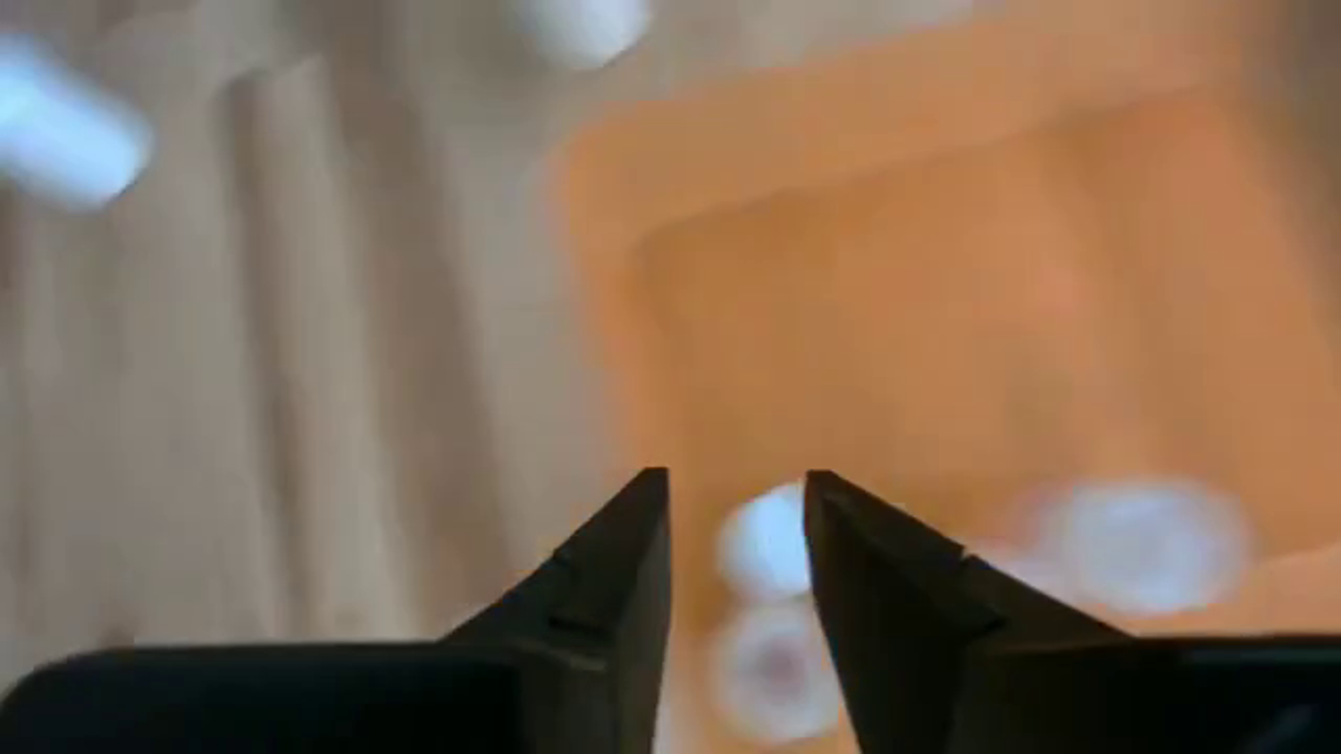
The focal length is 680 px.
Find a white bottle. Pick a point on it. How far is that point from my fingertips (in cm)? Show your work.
Where the fingertips would meet: at (748, 494), depth ≈ 10.9 cm
White bottle: at (583, 32), depth ≈ 27.3 cm
Ahead = object depth - fingertip depth = 27.3 - 10.9 = 16.4 cm
Right of the fingertips ≈ -5.0 cm
Down from the fingertips ≈ -15.9 cm
Straight-line distance = √(ahead² + right² + down²) = √(16.4² + (-5.0)² + (-15.9)²) = 23.4 cm
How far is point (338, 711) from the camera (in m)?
0.035
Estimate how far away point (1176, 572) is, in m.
0.225
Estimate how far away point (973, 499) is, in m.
0.233
